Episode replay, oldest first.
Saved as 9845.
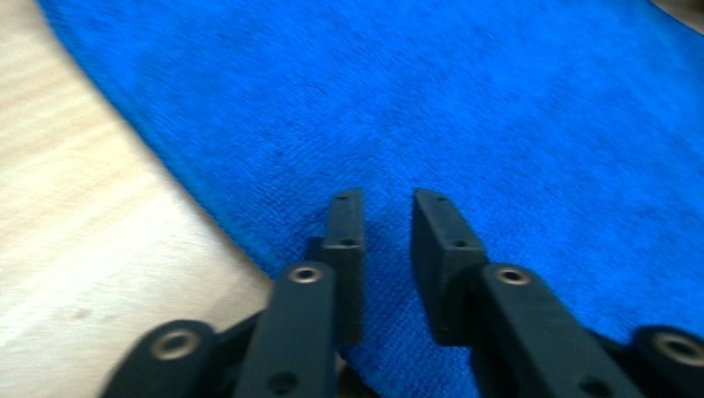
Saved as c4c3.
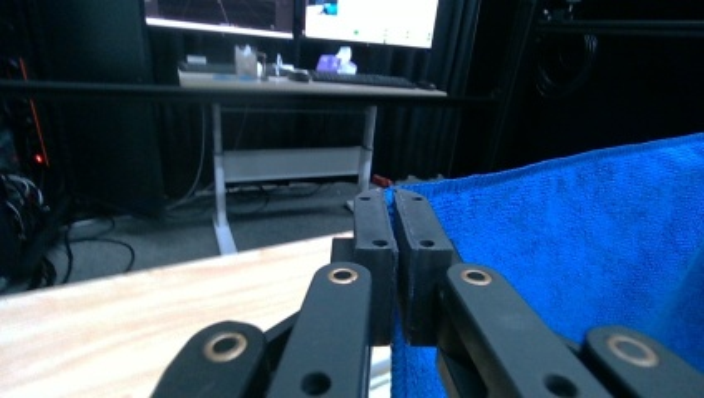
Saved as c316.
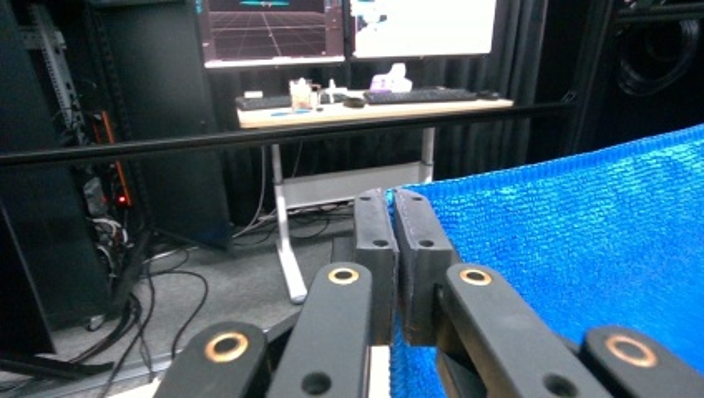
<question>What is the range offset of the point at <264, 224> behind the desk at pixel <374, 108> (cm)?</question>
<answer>77.4cm</answer>
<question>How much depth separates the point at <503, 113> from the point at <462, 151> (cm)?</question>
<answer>116.7cm</answer>
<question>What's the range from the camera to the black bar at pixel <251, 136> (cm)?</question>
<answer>94.6cm</answer>
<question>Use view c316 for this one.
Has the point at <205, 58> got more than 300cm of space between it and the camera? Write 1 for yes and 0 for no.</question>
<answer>0</answer>
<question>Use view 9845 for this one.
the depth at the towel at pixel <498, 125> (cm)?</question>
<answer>15.3cm</answer>
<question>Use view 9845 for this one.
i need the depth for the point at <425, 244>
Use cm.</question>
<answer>8.4cm</answer>
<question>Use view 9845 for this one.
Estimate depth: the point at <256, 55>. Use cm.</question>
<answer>13.2cm</answer>
